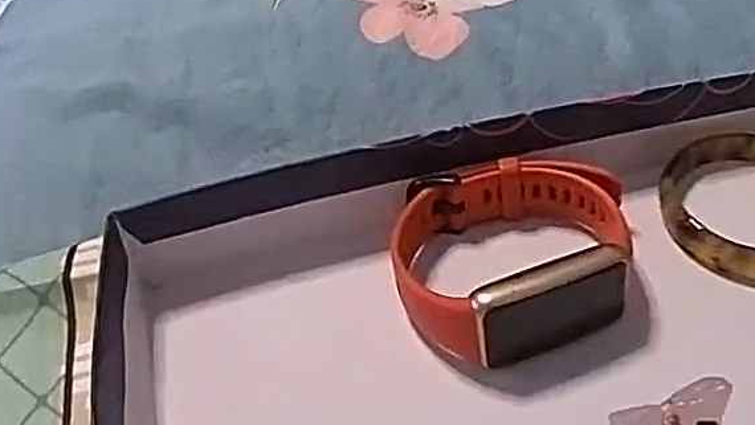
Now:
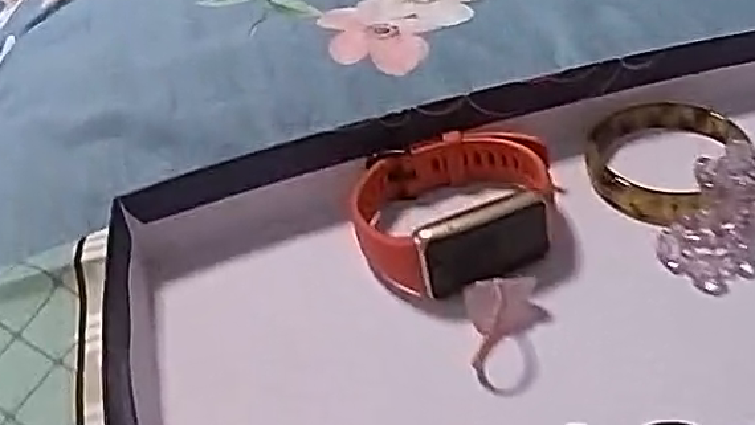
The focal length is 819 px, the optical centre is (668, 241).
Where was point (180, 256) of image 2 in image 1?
[187, 281]
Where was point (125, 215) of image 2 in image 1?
[121, 233]
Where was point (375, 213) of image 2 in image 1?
[416, 250]
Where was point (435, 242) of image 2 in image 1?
[495, 310]
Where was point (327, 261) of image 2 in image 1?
[358, 302]
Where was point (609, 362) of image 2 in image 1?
out of view
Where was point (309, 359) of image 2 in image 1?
out of view
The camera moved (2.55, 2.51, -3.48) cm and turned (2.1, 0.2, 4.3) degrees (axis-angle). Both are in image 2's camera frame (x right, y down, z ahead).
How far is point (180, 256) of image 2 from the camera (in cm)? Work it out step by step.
Match in image 1: (187, 281)
Lens distortion: too large to triangulate
Estimated depth: about 24.3 cm
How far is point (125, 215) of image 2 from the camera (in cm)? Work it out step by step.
Match in image 1: (121, 233)
Lens distortion: too large to triangulate
Estimated depth: about 22.6 cm
